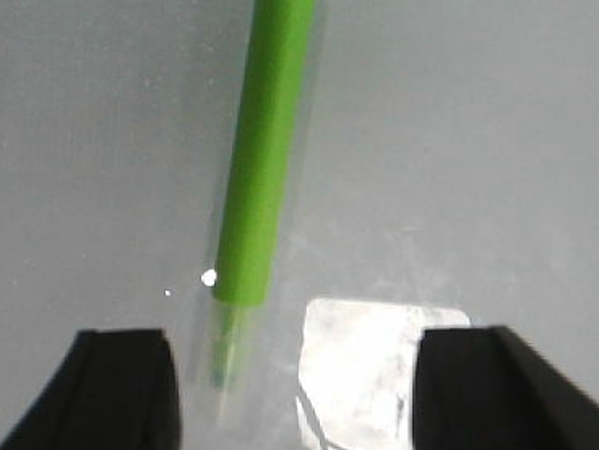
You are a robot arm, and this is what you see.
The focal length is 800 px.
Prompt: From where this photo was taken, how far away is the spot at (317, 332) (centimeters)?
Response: 24.0 centimeters

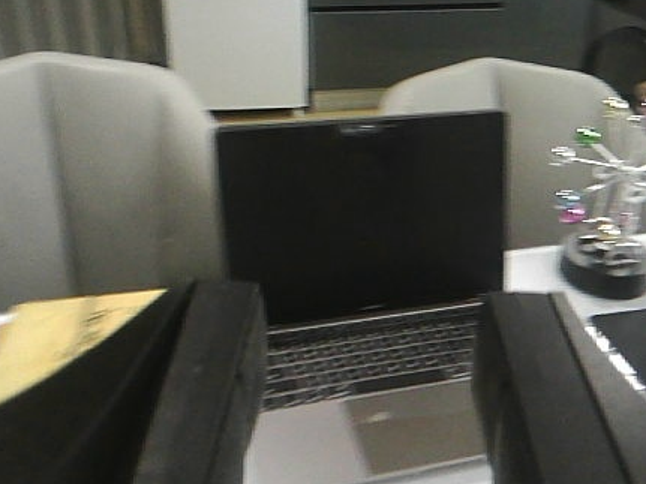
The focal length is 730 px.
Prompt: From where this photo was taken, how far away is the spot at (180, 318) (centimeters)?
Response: 10.6 centimeters

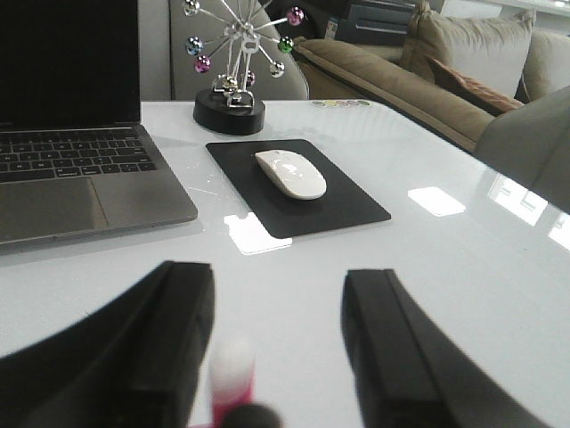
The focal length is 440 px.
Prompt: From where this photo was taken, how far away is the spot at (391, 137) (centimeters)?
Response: 75.0 centimeters

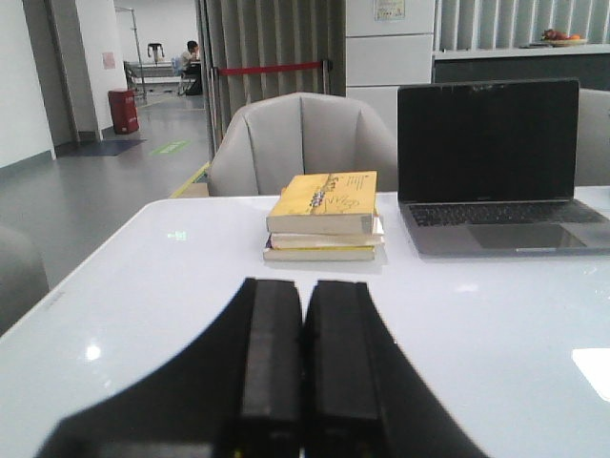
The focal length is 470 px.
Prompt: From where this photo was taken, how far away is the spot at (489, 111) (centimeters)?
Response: 79.9 centimeters

